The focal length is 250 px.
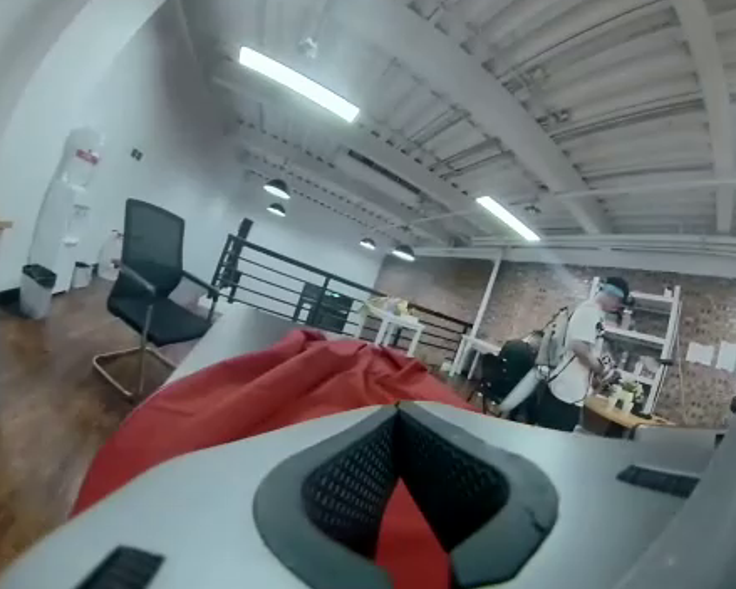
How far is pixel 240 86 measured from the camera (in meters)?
2.438

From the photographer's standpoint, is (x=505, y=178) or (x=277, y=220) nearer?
(x=505, y=178)

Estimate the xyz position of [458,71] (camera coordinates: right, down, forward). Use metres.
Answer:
(0.636, -1.663, 1.395)

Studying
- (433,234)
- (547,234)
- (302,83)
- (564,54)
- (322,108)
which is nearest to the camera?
(564,54)

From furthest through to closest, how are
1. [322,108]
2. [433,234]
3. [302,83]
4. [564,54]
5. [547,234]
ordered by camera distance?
[433,234], [547,234], [322,108], [302,83], [564,54]

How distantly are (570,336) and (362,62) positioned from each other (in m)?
2.920

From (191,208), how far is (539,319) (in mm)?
6452

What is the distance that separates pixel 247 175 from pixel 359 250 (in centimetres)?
326.2

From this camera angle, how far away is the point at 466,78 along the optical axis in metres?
1.423

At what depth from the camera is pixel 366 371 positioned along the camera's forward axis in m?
0.706

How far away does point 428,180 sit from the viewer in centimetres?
348.2

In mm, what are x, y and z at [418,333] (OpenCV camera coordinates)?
(623, 492, 3132)

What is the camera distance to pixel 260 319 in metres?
0.881

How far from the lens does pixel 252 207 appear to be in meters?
5.553

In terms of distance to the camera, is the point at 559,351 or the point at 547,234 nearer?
the point at 559,351

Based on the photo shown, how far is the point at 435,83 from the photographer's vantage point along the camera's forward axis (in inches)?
58.83

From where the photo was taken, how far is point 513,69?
1.306m

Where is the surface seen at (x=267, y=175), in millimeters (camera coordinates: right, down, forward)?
(-2417, -2733, 5440)

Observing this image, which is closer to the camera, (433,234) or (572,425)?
(572,425)

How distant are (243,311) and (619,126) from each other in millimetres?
2883

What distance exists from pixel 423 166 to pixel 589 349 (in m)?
3.182

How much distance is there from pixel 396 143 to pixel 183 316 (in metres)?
3.138

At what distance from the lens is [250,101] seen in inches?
124.76
